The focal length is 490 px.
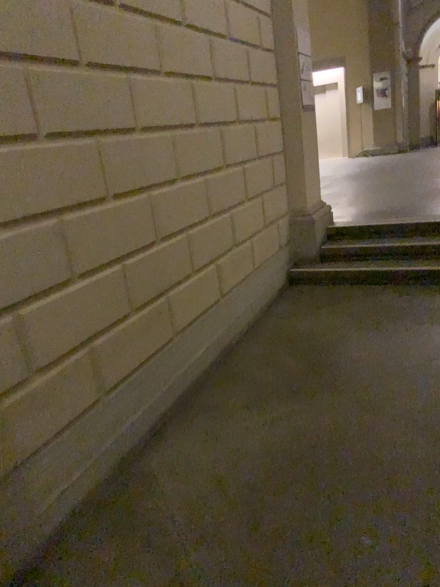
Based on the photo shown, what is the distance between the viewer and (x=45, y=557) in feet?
5.82

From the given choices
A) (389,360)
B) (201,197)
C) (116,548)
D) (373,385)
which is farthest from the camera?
(201,197)

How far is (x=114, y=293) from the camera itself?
225 centimetres

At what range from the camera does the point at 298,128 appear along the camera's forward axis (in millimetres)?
4594

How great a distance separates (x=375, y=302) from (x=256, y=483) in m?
2.19

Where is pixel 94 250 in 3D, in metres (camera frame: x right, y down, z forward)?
(-0.54, -0.16, 2.12)

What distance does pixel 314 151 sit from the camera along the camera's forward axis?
4750 millimetres

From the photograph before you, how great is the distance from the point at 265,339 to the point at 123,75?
1934 mm

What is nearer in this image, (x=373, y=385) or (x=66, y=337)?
(x=66, y=337)

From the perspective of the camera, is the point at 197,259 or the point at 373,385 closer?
the point at 373,385

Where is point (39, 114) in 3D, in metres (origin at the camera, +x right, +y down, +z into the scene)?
(-0.67, -0.64, 1.82)

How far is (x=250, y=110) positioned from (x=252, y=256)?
1144mm

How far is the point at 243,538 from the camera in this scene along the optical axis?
5.72 feet

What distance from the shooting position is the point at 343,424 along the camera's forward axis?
233 cm

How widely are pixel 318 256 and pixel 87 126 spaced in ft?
10.1

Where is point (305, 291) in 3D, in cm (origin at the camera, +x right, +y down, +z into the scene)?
(75, 4, 427)

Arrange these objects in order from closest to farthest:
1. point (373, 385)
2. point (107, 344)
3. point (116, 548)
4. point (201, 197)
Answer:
point (116, 548), point (107, 344), point (373, 385), point (201, 197)

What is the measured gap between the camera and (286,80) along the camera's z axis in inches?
178

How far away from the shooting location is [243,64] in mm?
3684

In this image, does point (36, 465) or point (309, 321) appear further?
point (309, 321)

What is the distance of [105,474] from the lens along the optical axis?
7.00 ft

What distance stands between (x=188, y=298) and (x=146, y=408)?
0.75 meters

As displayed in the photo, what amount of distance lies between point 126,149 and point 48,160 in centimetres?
54
